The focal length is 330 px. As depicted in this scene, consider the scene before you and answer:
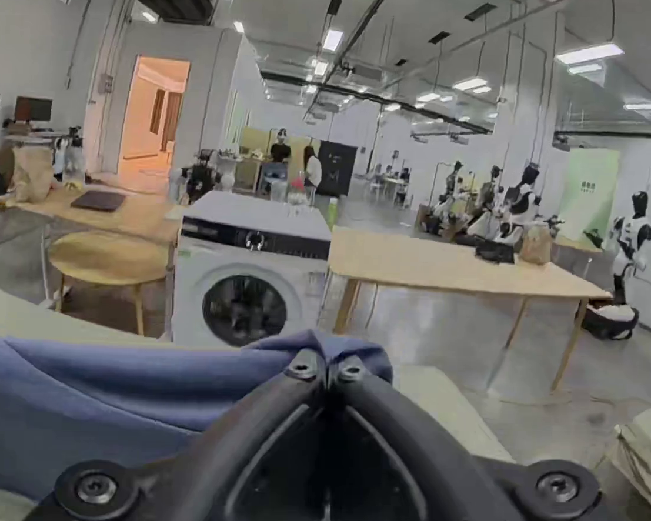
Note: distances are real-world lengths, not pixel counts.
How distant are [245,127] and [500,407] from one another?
24.173ft

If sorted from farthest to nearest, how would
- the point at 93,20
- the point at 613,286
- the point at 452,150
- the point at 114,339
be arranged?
the point at 452,150, the point at 93,20, the point at 613,286, the point at 114,339

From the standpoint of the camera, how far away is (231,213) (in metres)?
1.314

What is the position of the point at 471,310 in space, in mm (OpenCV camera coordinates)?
(1420, 526, 3072)

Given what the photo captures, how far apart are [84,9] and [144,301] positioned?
5.524 m

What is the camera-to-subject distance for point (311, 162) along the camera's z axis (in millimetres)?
6138

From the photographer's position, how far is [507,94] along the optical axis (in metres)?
5.348

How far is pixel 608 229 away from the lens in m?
3.168

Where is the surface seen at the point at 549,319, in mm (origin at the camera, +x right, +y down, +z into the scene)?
(2355, 714, 3032)

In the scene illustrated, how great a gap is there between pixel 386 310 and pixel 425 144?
585.6cm

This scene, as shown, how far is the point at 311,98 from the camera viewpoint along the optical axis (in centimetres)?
737.4

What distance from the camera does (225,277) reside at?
4.113 feet

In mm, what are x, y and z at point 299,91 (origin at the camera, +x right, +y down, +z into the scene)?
(-633, -4040, 7306)

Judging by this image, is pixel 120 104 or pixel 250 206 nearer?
pixel 250 206

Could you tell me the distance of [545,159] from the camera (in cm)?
531.5

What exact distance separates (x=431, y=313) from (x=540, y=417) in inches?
57.22

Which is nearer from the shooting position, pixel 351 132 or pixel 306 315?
pixel 306 315

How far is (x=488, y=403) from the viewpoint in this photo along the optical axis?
1.732 meters

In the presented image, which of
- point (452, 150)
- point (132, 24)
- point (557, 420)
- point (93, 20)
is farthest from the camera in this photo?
point (452, 150)

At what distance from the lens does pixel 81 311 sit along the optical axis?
5.406ft

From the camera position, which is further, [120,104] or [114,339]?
[120,104]

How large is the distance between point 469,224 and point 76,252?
5.017 m

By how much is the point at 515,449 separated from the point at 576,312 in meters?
2.847
